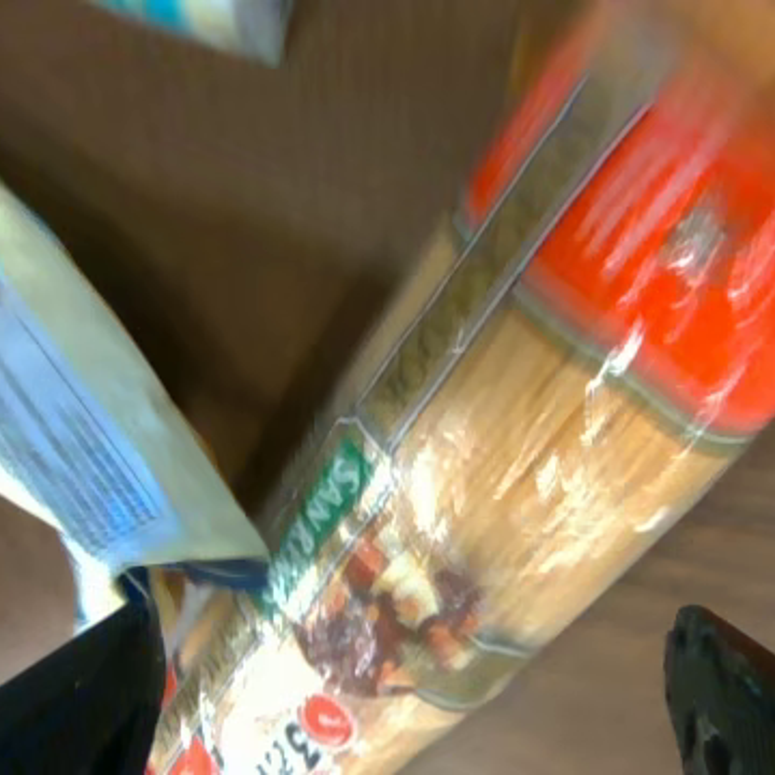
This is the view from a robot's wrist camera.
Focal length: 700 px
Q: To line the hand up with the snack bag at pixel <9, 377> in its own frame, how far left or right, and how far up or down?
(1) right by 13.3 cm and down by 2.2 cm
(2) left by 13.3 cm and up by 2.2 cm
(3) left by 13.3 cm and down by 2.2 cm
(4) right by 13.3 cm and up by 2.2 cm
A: 3
